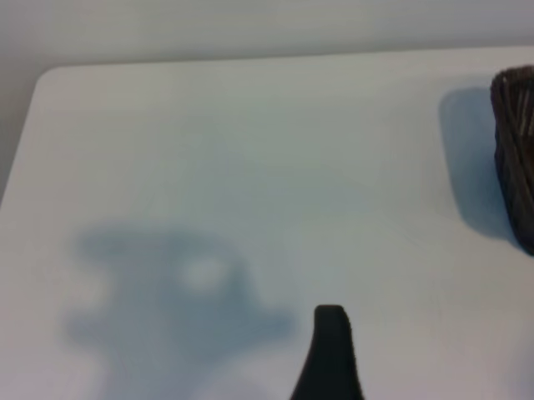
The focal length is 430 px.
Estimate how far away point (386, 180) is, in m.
0.503
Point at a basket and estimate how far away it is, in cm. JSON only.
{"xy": [517, 159], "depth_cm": 44.6}
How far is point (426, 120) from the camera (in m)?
0.551
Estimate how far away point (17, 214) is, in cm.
49.0
